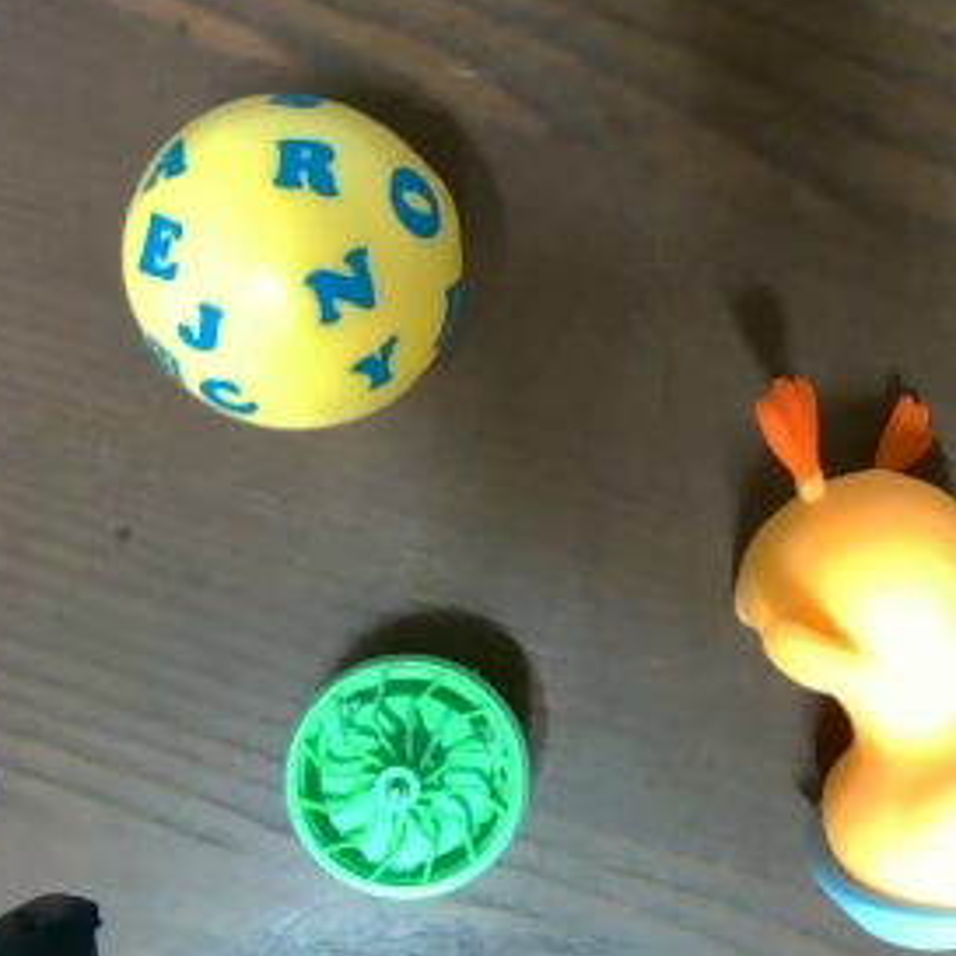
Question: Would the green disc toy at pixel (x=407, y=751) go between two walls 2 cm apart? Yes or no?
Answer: no

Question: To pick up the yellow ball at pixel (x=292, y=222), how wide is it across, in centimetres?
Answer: roughly 6.2 cm

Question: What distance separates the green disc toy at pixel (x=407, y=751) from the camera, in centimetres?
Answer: roughly 24.0 cm

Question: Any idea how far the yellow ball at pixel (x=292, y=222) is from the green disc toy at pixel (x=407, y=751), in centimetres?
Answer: roughly 10.8 cm

